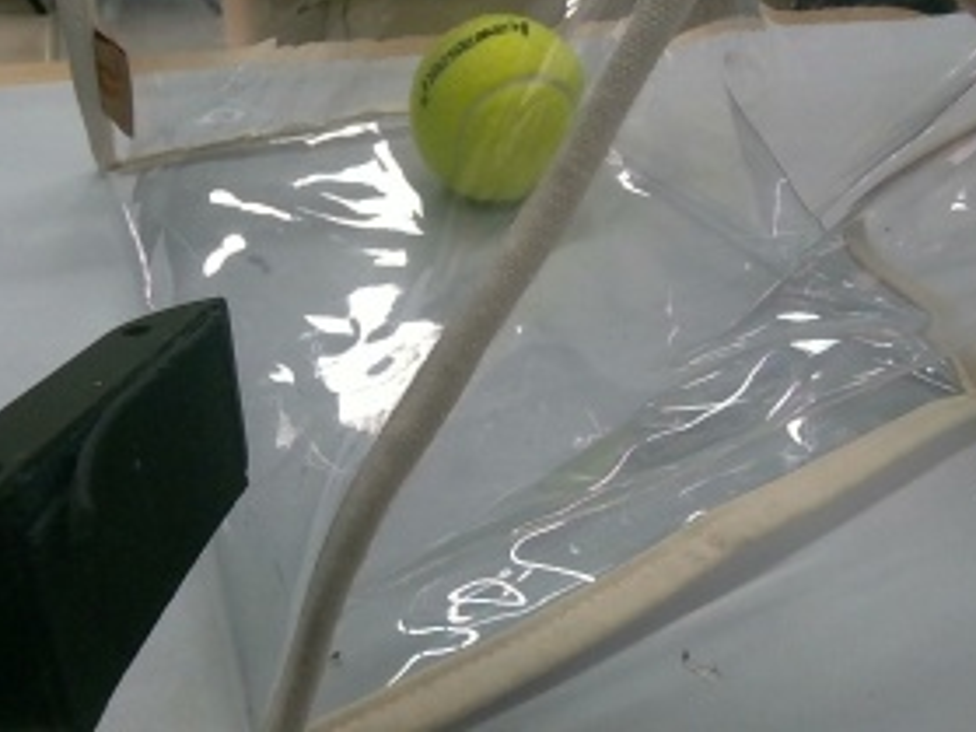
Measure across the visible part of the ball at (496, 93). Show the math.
Actual size ≈ 6.7 cm
Endpoints: (443, 183), (540, 21)
Apparent size = √((540 − 443)² + (183 − 21)²) = 189 px
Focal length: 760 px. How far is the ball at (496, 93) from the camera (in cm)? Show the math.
Depth = focal length × actual size / apparent size = 760 × 6.7 / 189 = 26.9 cm
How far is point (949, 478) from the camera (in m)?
0.19
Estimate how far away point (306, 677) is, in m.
0.14
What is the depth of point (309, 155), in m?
0.30
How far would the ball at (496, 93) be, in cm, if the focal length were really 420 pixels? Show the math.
Depth = focal length × actual size / apparent size = 420 × 6.7 / 189 = 14.9 cm
